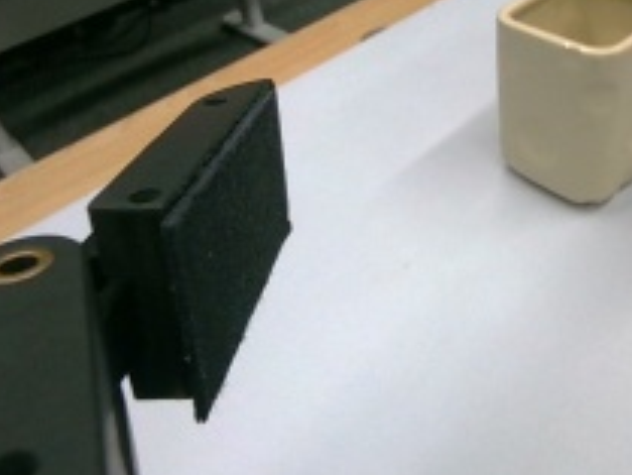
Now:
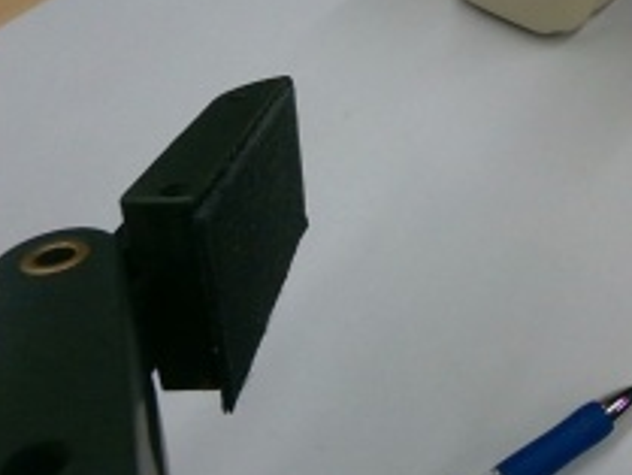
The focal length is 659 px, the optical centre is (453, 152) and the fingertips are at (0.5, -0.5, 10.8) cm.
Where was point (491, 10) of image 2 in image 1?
[534, 180]
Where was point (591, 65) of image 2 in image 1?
[619, 231]
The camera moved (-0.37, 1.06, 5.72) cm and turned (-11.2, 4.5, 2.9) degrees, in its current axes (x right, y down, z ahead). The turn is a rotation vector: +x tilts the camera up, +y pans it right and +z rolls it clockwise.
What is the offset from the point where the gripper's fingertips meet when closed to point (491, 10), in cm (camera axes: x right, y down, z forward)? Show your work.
Same point in image 1: (534, 180)
Lens distortion: small
Without the rotation = (534, 180) rotated by (11.2, -4.5, -2.9) degrees = (480, 48)
Shift in y = 48 − 10 = 38 px
Pixels from centre = 48 − 152 = -104 px
Depth = (focal length × move down − pixels from centre × move ahead) / shift = (659 × 1.06 − (-104) × 5.72) / 38 = (698.54 − (-594.88)) / 38 = 1293.42 / 38 = 34.0 cm
Right of the camera = (x − centre x) × depth / focal length = (491 − 453) × 34.0 / 659 = 2.0 cm
Down from the camera = (y − centre y) × depth / focal length = (10 − 152) × 34.0 / 659 = -7.3 cm
From the fingertips = (right, down, depth) − fingertips = (2.0, -7.3, 34.0) − (0.5, -0.5, 10.8) = (1.5, -6.8, 23.2) cm
Is that point where the fingertips would close? no
